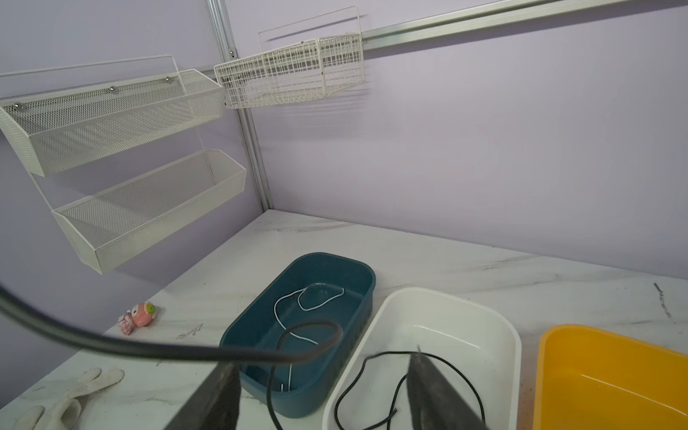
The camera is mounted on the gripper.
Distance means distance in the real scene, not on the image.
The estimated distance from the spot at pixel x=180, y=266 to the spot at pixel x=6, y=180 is 35.6 cm.
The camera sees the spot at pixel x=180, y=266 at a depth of 69.9 cm.
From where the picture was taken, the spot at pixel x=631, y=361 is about 34.3 cm away.
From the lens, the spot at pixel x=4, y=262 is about 42.5 cm away.
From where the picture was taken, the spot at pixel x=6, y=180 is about 41.1 cm away.
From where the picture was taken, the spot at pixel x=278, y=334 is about 46.9 cm away.
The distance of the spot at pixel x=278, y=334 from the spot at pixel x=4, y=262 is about 46.4 cm.
